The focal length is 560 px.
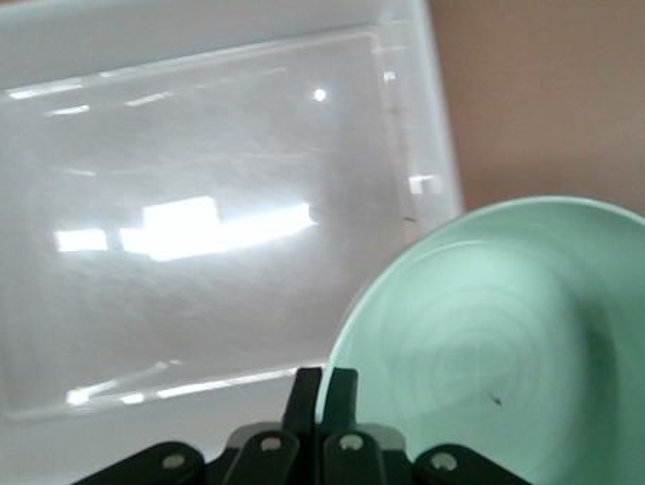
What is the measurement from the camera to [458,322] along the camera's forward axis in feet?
0.586

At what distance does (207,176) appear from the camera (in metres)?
0.369

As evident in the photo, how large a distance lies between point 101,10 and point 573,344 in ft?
0.877

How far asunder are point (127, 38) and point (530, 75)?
251 millimetres

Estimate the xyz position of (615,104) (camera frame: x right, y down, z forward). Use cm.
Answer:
(19.3, -9.1, 35.1)

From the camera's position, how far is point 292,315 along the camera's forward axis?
372mm

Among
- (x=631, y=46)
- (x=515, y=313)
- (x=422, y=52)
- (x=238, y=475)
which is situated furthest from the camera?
(x=631, y=46)

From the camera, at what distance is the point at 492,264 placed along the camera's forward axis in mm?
174

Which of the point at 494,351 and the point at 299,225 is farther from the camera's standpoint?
the point at 299,225

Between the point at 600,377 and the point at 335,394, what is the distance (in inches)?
3.52

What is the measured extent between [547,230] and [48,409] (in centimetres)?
35.4

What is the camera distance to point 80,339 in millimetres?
382

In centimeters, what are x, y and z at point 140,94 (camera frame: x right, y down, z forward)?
(-11.9, -9.7, 36.9)

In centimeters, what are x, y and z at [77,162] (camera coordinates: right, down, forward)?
(-16.0, -5.3, 37.4)

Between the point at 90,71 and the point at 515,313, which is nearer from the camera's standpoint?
the point at 515,313

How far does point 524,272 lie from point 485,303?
0.052 feet

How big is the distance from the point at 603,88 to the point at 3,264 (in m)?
0.413

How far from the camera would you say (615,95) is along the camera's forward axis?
351 millimetres

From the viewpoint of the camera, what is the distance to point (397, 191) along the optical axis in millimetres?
363

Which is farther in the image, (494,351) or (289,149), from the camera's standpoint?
(289,149)

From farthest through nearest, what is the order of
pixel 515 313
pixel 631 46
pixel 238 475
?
pixel 631 46
pixel 515 313
pixel 238 475

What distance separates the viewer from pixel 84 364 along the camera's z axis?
1.257 feet

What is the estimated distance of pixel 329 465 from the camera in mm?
113
